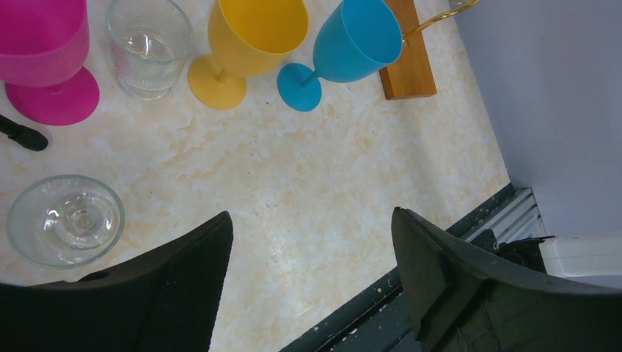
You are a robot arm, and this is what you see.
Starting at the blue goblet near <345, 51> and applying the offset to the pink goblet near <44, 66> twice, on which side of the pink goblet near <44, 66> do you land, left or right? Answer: Left.
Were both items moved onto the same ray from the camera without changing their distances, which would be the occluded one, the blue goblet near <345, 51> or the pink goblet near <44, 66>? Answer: The blue goblet.
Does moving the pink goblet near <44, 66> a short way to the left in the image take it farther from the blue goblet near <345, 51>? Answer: Yes.
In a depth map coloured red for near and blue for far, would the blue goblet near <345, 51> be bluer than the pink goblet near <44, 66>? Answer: Yes.
